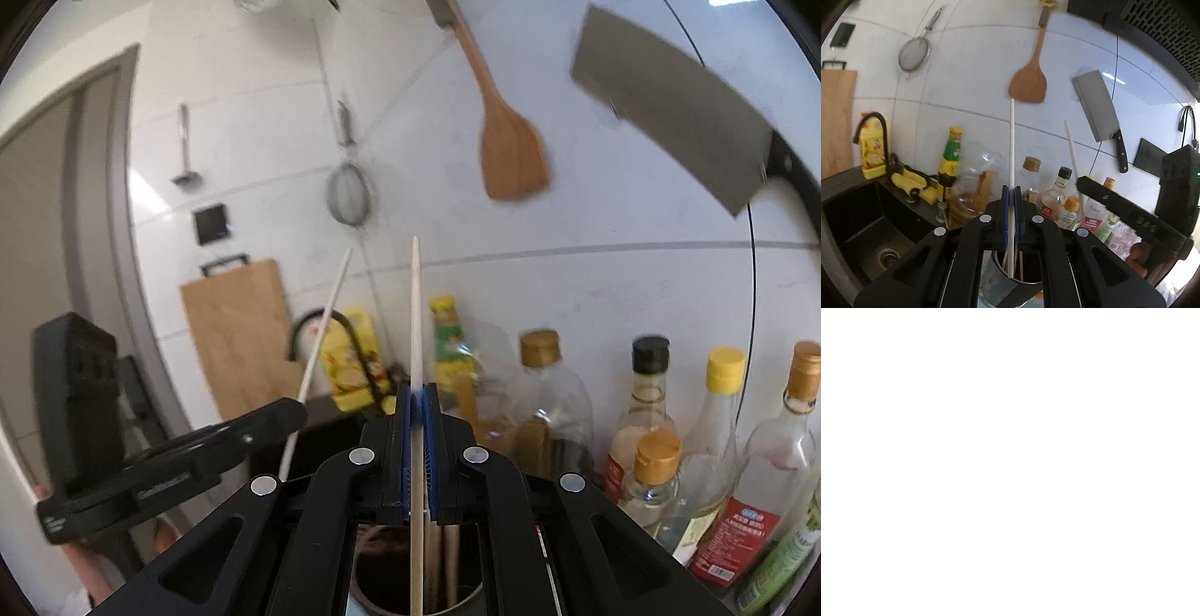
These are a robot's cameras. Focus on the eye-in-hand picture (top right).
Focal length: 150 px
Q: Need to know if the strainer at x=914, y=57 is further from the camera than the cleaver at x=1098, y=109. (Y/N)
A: Y
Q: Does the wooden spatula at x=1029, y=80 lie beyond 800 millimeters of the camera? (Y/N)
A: N
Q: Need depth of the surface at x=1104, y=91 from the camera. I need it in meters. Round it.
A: Depth: 0.29 meters.
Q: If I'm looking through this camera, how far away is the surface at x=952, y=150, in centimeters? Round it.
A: About 37 centimeters.
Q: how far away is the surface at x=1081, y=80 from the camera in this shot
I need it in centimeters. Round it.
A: Looks like 31 centimeters.
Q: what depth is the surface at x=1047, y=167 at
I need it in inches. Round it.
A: Roughly 15 inches.
